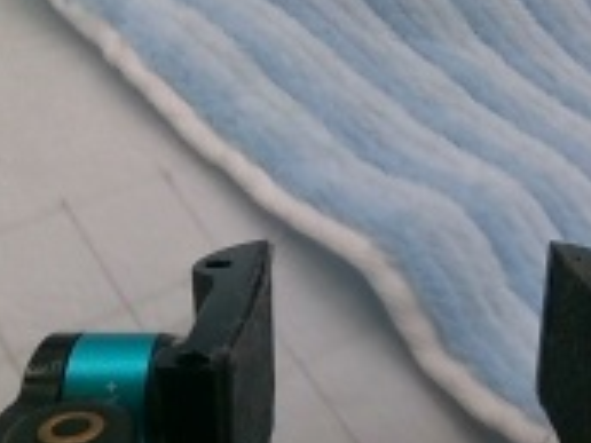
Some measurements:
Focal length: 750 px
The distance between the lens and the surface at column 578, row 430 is 3.5 in.
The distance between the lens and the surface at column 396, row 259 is 5.6 in.
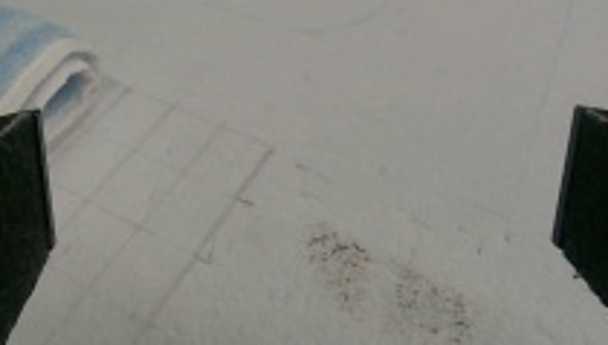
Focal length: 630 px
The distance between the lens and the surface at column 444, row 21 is 10.3 in.
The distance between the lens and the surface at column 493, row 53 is 9.9 in.
